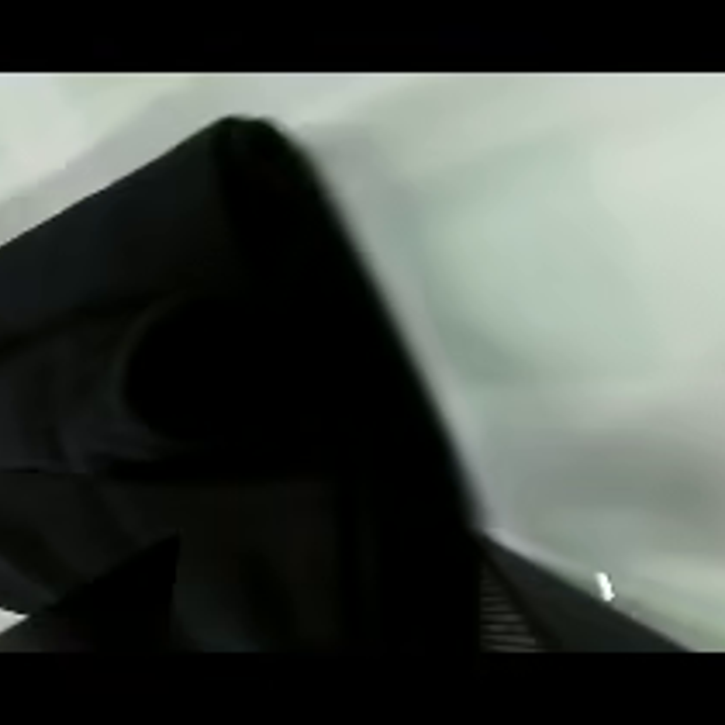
distance from camera to the surface at x=495, y=612	18 cm
foreground pick, the surface at x=498, y=564 vs the surface at x=578, y=602	the surface at x=578, y=602
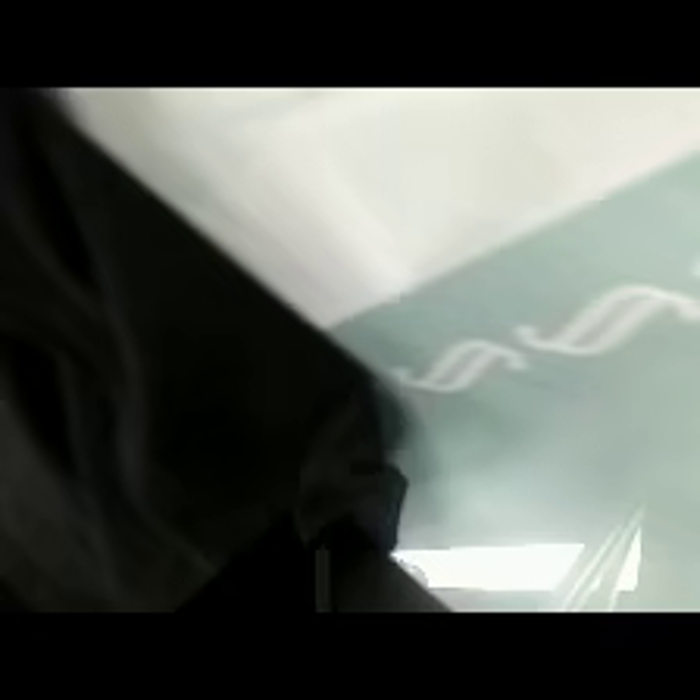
distance from camera to the surface at x=198, y=229	19 cm
foreground pick, the surface at x=373, y=114 vs the surface at x=601, y=123	the surface at x=601, y=123
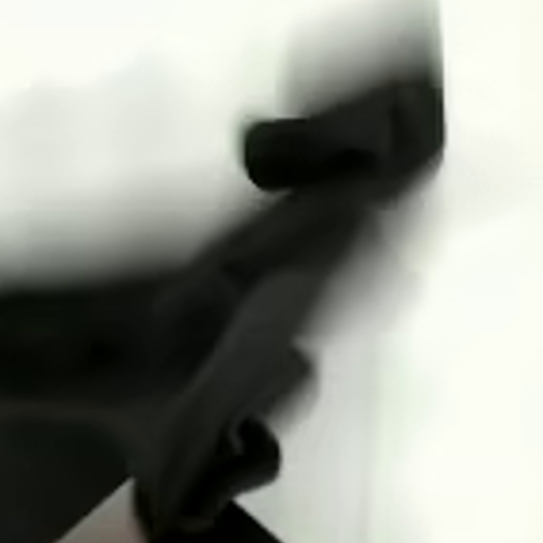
distance from camera to the surface at x=376, y=304	43 cm
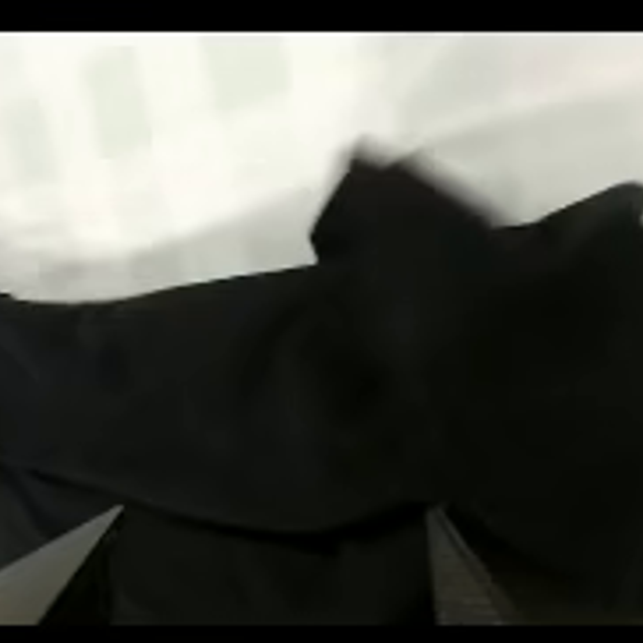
distance from camera to the surface at x=535, y=577	15 cm
